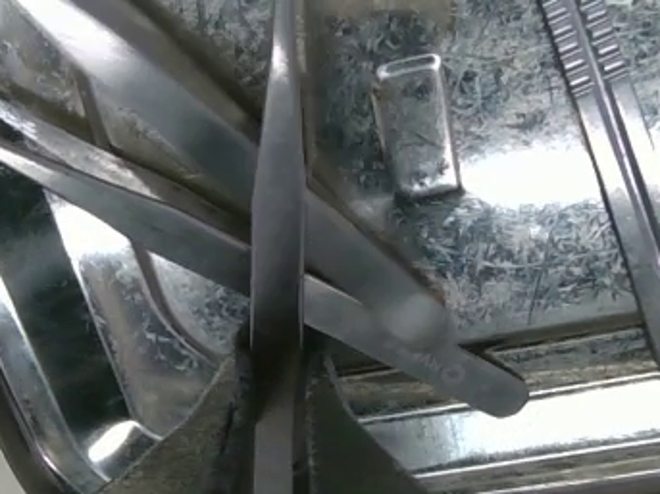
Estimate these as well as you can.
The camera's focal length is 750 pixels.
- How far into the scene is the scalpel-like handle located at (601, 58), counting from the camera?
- 124 mm
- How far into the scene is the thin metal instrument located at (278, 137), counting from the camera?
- 125 mm
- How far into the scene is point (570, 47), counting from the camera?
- 124 mm
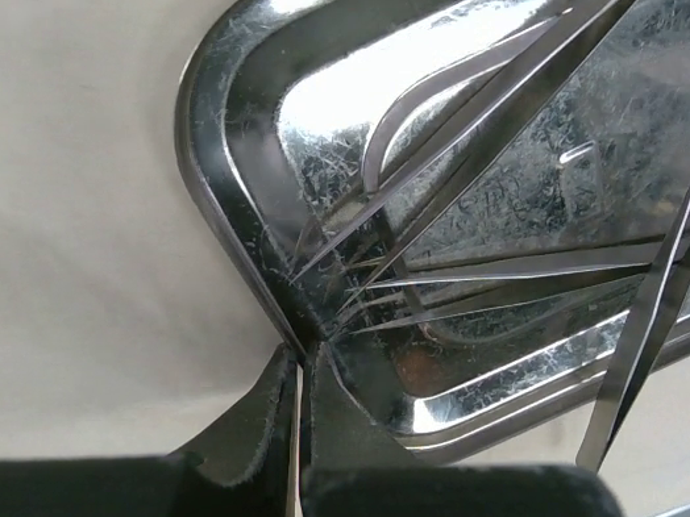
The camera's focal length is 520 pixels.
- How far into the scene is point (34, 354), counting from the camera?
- 139 mm
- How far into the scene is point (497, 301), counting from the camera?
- 158 mm
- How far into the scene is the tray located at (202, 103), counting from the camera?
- 115 mm
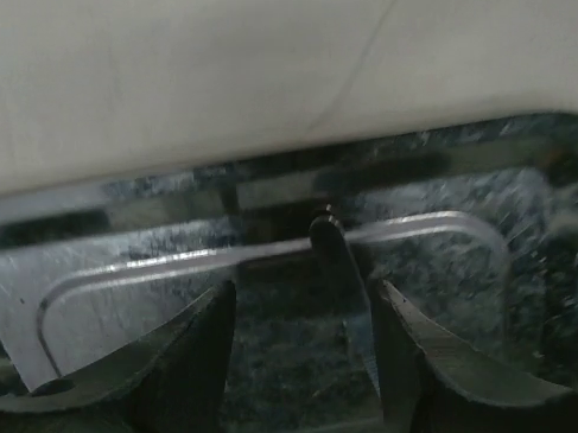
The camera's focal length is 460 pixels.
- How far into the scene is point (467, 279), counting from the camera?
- 161 mm
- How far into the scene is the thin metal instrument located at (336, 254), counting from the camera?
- 157 mm
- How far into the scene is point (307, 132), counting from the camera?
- 140 mm
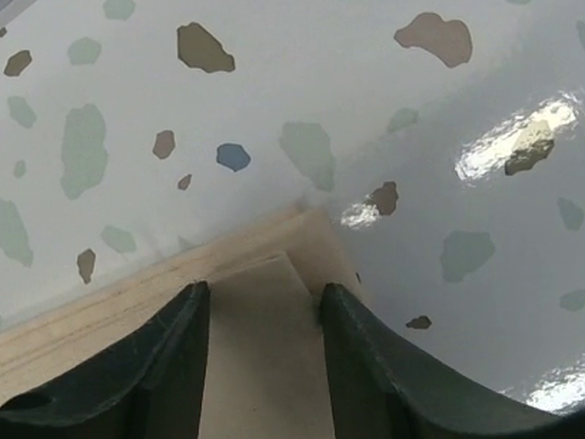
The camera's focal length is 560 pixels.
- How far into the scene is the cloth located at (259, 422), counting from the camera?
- 158 mm
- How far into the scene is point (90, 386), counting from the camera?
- 79 mm
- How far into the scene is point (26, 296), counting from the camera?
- 171 mm
